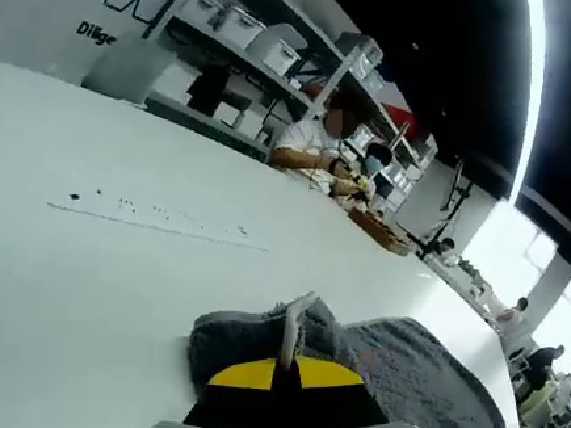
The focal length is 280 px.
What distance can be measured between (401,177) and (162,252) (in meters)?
5.03

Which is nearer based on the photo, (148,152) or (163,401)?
(163,401)

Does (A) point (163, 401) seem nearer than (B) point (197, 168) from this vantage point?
Yes

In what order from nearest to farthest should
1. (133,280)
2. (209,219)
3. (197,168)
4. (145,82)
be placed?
(133,280)
(209,219)
(197,168)
(145,82)

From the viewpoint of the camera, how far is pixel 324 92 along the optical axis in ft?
8.24

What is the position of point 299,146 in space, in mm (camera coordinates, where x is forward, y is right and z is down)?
(1586, 84, -394)

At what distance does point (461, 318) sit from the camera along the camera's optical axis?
2.940 feet

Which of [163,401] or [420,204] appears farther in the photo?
[420,204]

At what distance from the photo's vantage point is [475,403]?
0.30 m

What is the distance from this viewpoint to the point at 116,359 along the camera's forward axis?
0.12 m

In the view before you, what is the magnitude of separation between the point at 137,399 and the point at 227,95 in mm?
3043

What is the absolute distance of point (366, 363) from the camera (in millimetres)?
258

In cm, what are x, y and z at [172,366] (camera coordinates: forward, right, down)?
(14.4, -7.1, 9.4)

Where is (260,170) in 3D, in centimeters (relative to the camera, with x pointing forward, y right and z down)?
(97.1, -8.8, -15.6)

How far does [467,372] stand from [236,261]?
0.47m

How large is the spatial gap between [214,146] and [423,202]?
5.52 m

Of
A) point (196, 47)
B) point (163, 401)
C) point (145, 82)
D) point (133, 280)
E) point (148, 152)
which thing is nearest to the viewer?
point (163, 401)

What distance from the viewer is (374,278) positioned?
23.74 inches

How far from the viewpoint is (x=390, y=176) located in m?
4.50

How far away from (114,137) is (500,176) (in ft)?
20.66

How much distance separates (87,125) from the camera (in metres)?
0.39

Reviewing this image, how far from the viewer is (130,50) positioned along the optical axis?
54.86 inches

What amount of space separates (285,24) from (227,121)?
1.13 metres
